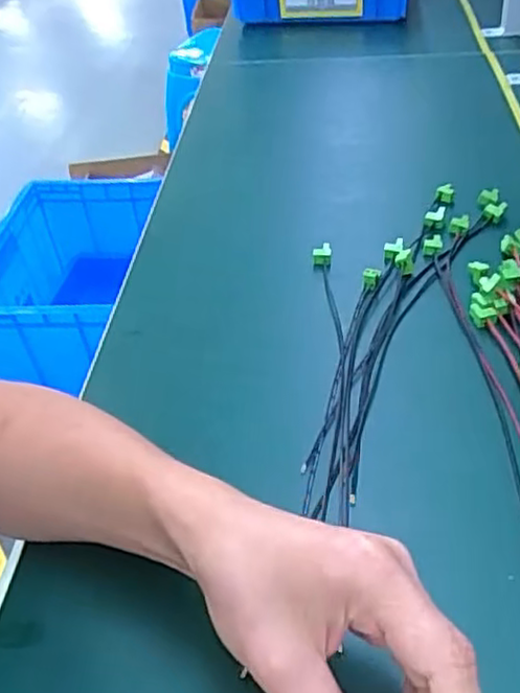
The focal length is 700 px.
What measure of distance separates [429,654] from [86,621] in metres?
0.21

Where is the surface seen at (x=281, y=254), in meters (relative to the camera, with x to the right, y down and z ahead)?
(0.023, -0.096, 0.726)

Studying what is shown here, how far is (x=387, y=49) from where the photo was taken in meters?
0.96

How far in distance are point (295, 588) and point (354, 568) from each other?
0.087ft

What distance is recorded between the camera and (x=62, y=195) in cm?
128.0

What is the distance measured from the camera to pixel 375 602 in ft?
0.86

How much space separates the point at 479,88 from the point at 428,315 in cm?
45.8

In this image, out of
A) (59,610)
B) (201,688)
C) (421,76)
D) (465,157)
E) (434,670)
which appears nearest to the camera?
(434,670)

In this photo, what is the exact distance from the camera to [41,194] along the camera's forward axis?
128.1 centimetres

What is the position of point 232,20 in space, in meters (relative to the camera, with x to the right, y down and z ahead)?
(-0.042, -0.511, 1.092)

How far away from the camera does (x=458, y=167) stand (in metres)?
0.68

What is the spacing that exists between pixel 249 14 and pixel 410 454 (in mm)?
876

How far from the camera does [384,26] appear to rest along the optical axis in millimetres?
1051

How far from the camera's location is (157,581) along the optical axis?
0.40 metres

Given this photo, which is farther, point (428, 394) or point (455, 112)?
point (455, 112)

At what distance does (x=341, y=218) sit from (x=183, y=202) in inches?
7.45

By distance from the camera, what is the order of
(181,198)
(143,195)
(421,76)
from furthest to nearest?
(143,195) > (421,76) > (181,198)

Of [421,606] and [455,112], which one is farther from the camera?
[455,112]

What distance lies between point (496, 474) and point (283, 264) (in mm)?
357

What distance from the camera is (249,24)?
107.8 cm

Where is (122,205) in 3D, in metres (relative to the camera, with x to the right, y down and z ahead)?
(-0.248, -0.258, 1.288)

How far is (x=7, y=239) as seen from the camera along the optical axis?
1.16m

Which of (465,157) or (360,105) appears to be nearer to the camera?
(465,157)
